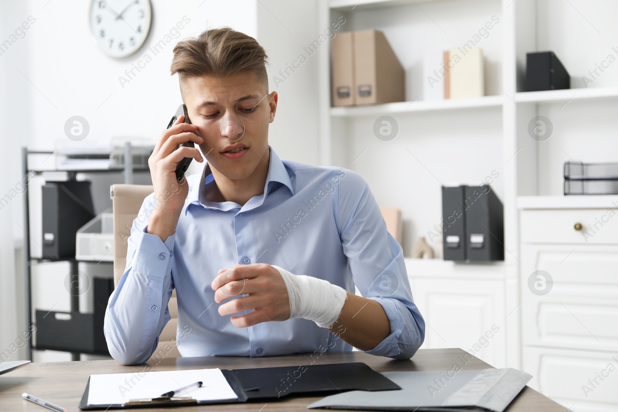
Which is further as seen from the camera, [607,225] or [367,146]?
[367,146]

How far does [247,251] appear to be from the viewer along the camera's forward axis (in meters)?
1.25

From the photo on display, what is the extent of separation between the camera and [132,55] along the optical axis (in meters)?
2.83

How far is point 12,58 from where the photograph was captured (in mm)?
3139

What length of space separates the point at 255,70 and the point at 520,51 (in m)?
1.59

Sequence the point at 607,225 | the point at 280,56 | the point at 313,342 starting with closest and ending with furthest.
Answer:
the point at 313,342
the point at 607,225
the point at 280,56

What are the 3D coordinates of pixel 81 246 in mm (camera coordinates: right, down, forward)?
(-1041, 186, 2645)

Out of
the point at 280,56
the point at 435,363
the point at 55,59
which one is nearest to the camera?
the point at 435,363

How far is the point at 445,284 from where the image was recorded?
8.18ft

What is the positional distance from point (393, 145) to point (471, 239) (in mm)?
685

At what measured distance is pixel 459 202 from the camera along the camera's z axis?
94.9 inches

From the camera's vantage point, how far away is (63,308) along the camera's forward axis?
3098 mm

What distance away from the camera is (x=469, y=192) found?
240 centimetres

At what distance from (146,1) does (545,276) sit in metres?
2.17

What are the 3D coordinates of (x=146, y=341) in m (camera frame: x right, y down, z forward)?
(-0.32, 0.27, 1.14)

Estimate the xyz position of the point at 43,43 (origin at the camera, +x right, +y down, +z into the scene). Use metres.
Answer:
(-1.41, -0.87, 3.08)

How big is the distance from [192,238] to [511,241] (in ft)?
5.08

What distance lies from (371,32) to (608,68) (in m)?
1.02

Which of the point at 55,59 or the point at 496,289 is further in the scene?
the point at 55,59

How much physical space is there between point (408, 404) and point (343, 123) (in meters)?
2.30

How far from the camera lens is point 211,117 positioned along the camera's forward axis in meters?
1.26

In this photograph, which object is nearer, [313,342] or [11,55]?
[313,342]

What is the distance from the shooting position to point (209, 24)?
2521mm
